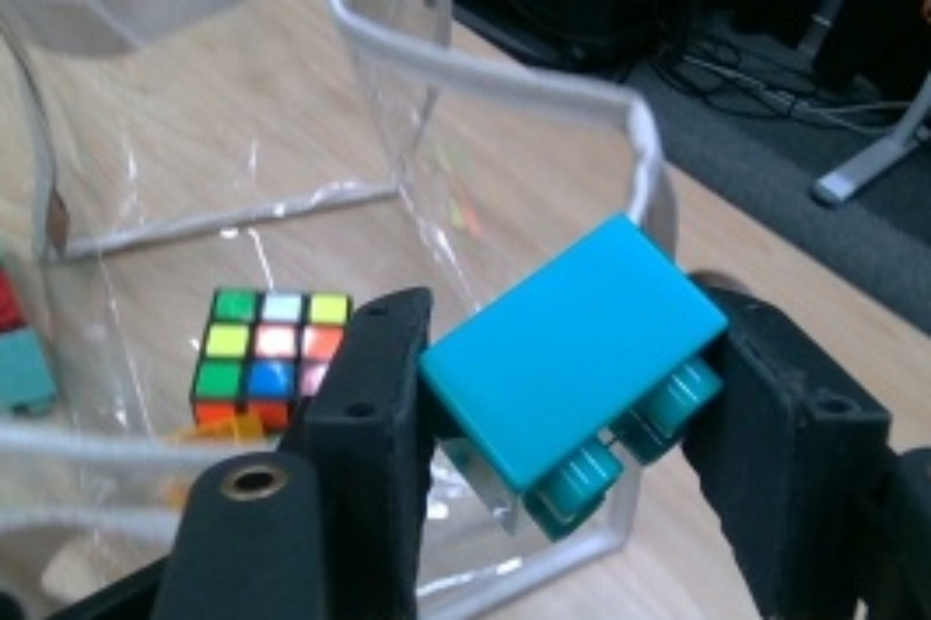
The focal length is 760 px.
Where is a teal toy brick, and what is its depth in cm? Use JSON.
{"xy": [572, 366], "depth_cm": 8.7}
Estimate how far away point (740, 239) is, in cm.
48.8
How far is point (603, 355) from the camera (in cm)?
8.7
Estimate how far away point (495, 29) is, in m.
1.798
